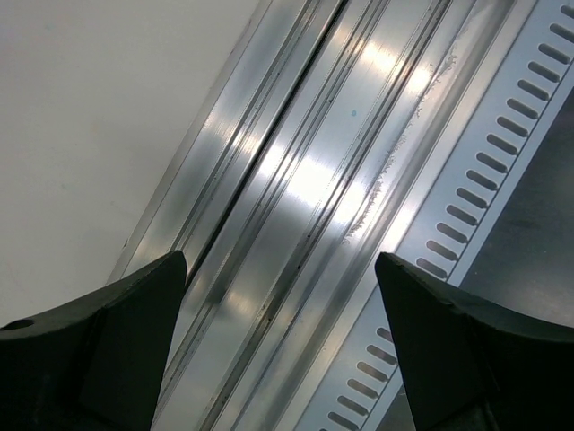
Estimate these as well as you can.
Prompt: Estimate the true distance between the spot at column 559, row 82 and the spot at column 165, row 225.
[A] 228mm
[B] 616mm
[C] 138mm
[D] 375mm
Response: [A] 228mm

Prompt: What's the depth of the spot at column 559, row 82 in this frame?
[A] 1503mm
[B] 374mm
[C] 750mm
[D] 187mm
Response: [D] 187mm

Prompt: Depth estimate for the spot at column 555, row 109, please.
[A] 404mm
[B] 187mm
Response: [B] 187mm

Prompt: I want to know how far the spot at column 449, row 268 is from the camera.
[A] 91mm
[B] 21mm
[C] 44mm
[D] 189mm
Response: [D] 189mm

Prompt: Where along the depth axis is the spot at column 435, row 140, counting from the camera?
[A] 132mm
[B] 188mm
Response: [B] 188mm

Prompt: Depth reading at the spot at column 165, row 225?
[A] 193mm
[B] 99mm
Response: [A] 193mm

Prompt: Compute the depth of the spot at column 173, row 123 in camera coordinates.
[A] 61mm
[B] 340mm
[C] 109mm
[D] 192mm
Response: [D] 192mm

